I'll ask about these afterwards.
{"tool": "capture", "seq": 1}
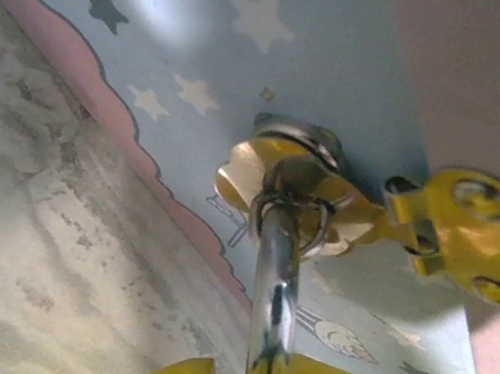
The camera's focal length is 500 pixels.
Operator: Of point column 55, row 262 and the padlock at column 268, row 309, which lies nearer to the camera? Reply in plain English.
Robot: The padlock at column 268, row 309 is nearer the lens.
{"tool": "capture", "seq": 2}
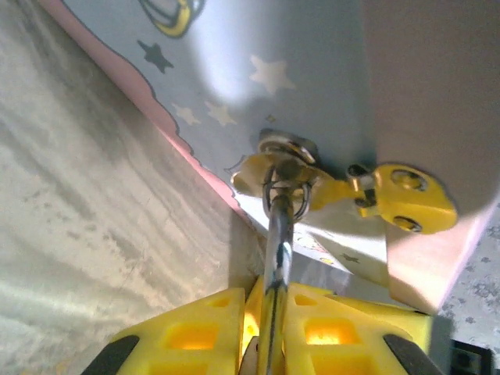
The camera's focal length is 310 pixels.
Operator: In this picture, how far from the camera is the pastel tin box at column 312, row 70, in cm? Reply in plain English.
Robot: I'd estimate 3.9 centimeters.
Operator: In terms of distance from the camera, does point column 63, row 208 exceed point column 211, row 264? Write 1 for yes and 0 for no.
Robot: 0
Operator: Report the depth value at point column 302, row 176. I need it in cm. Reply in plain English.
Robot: Approximately 6.2 centimeters.
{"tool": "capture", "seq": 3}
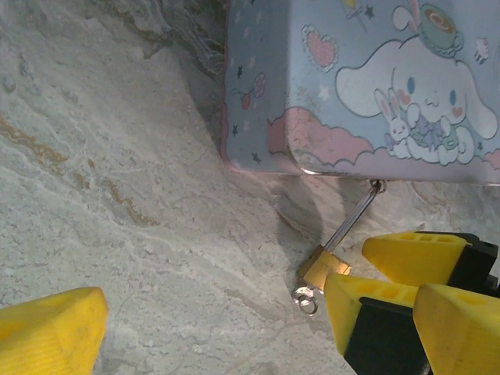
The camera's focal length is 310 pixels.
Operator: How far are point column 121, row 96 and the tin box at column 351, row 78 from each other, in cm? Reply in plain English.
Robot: Looks like 11.3 centimeters.
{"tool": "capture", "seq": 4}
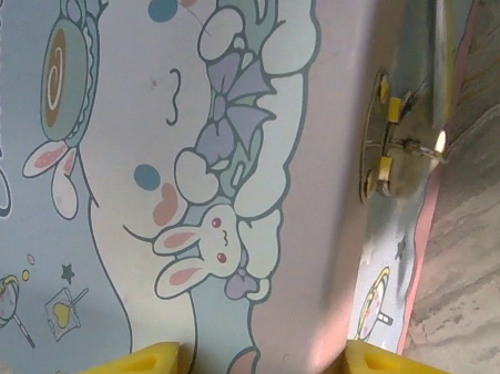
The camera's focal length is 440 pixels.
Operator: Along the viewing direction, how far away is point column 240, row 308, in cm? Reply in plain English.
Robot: About 8.1 centimeters.
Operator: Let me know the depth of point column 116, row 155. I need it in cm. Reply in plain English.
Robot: Roughly 9.9 centimeters.
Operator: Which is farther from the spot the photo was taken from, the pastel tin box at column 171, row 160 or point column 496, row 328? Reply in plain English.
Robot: point column 496, row 328
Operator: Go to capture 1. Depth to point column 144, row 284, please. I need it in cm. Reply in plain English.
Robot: Close to 10.5 centimeters.
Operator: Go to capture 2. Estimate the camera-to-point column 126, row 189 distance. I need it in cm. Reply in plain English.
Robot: Point column 126, row 189 sits about 8.3 centimeters away.
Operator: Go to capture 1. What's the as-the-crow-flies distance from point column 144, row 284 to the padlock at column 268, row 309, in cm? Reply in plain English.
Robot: Estimated: 4.7 centimeters.
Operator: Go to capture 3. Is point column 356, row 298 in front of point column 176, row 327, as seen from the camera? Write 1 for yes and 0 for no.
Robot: 1
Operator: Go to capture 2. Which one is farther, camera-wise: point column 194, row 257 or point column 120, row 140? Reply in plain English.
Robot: My answer is point column 194, row 257.
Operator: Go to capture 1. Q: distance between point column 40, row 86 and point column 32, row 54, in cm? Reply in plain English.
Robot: Looks like 0.5 centimeters.
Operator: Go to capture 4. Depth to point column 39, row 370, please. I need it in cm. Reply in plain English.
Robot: Depth: 12.0 centimeters.
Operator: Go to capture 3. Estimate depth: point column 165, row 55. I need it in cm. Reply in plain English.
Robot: Roughly 16.7 centimeters from the viewpoint.
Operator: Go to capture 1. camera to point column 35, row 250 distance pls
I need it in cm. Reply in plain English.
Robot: It's roughly 8.3 centimeters from the lens.
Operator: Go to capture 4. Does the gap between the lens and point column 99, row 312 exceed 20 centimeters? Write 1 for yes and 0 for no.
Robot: 0
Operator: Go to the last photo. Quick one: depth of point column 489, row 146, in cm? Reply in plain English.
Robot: Close to 12.0 centimeters.
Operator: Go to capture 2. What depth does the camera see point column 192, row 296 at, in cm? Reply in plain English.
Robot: I'd estimate 12.1 centimeters.
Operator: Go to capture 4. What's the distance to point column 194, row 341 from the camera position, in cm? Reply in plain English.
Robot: It's 8.8 centimeters away.
